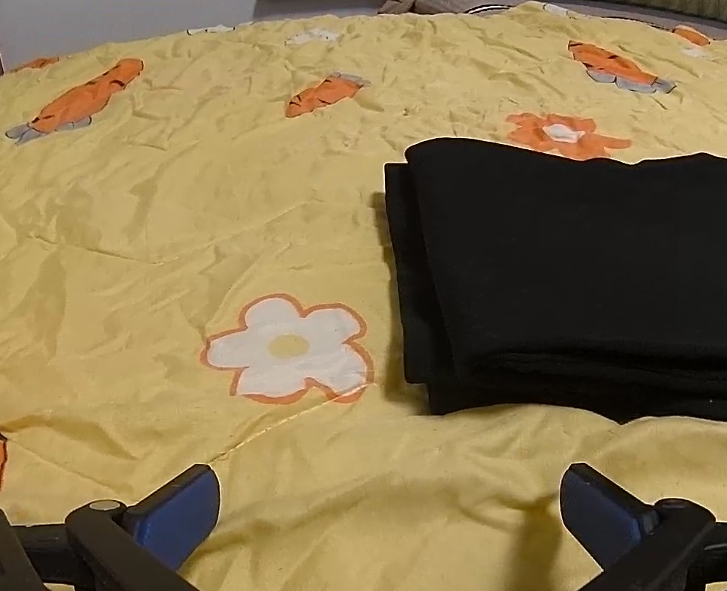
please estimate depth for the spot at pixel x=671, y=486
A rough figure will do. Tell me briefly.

Looks like 0.16 m.

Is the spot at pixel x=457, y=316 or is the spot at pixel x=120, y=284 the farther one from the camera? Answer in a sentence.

The spot at pixel x=120, y=284 is farther.

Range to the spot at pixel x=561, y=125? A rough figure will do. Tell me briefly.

Looks like 0.40 m.

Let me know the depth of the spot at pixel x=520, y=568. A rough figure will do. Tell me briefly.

Roughly 0.14 m from the viewpoint.

